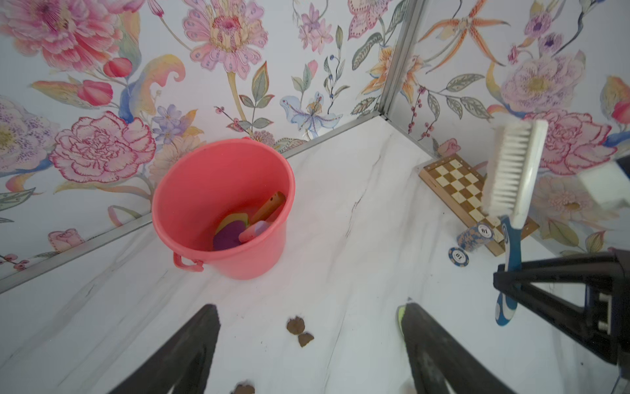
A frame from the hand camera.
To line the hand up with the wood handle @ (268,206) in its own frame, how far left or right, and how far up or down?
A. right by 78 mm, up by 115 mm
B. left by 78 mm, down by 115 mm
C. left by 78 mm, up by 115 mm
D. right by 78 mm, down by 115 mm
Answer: B. left by 78 mm, down by 115 mm
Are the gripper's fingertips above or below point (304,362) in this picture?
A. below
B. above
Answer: B. above
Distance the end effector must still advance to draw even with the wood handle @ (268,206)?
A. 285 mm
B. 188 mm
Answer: A. 285 mm
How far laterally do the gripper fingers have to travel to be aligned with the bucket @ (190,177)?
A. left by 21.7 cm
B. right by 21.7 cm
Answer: A. left by 21.7 cm
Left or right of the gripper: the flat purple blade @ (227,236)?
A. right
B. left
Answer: B. left
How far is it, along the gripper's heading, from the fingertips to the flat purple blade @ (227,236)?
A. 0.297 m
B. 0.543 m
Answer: A. 0.297 m
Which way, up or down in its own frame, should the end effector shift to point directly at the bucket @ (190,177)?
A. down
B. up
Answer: A. down
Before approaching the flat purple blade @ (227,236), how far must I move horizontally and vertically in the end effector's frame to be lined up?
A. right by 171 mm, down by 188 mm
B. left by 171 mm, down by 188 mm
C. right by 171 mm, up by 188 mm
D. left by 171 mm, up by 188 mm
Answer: B. left by 171 mm, down by 188 mm
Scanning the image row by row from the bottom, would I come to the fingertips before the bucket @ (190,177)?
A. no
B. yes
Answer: B. yes
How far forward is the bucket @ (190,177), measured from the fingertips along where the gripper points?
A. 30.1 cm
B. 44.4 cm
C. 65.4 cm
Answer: A. 30.1 cm
